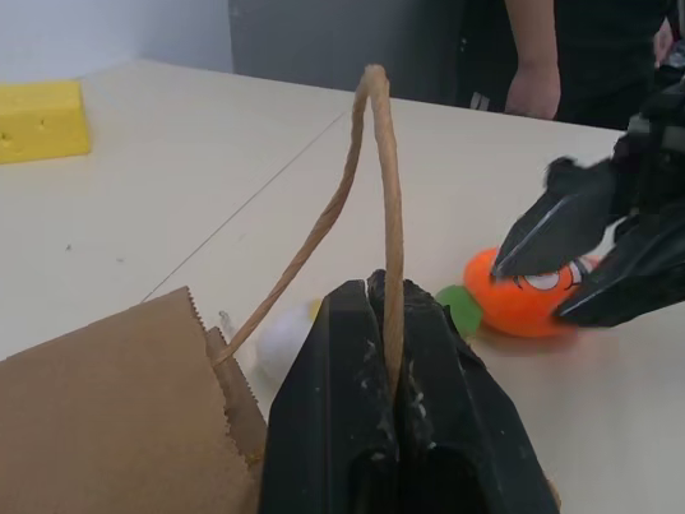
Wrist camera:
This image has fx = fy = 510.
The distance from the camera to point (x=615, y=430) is 25 cm.
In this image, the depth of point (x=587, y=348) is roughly 30 cm.
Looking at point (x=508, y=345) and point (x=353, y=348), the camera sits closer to point (x=353, y=348).
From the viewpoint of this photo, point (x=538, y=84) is 84 cm away.
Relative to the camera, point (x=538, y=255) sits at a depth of 16 cm.
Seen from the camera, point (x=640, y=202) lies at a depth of 17 cm.
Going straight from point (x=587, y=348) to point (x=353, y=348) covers 27 cm.
